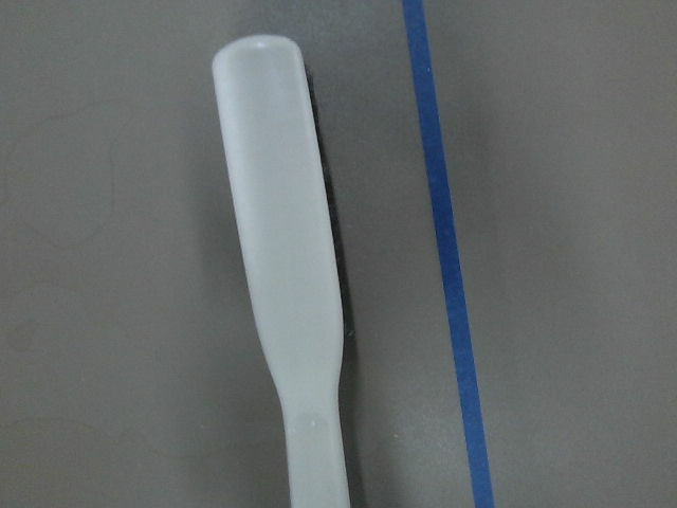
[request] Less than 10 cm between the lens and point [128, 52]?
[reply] No.
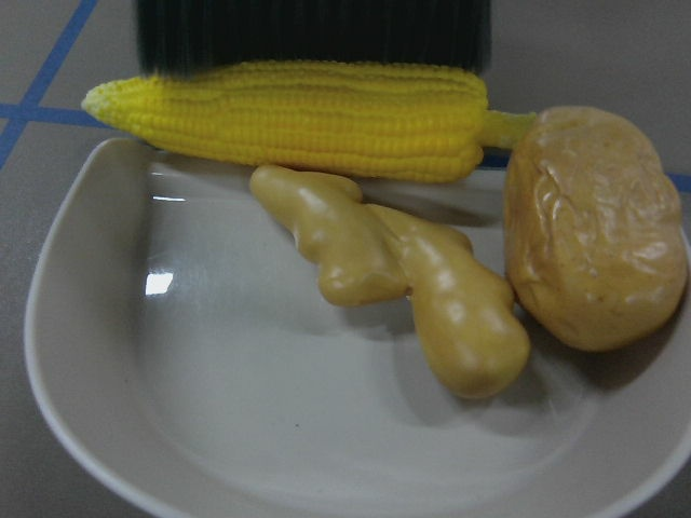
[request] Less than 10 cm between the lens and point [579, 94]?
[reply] No.
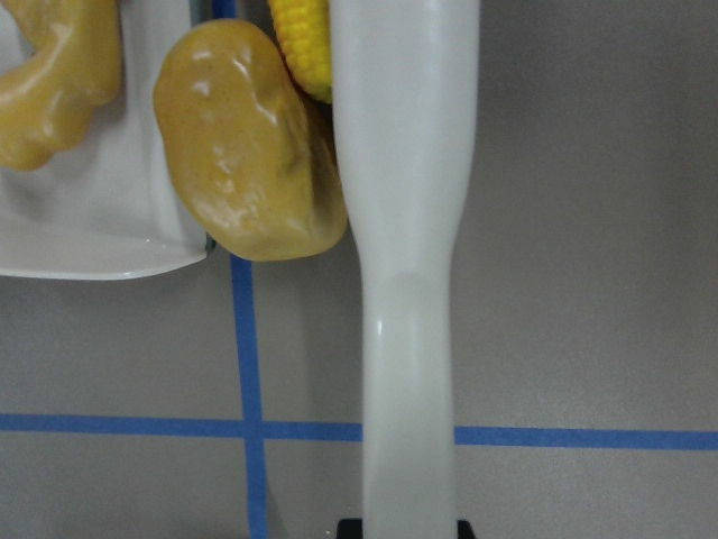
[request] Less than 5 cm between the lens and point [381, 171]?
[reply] No.
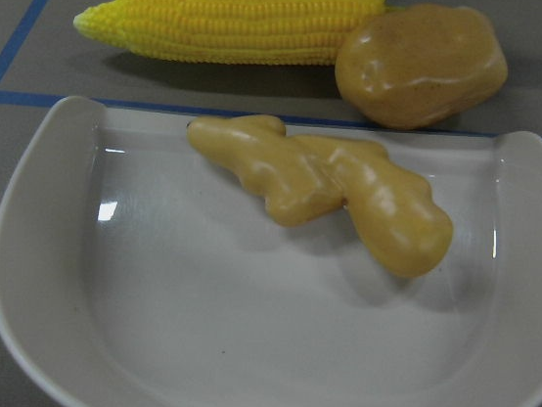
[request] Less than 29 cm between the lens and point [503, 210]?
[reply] Yes.
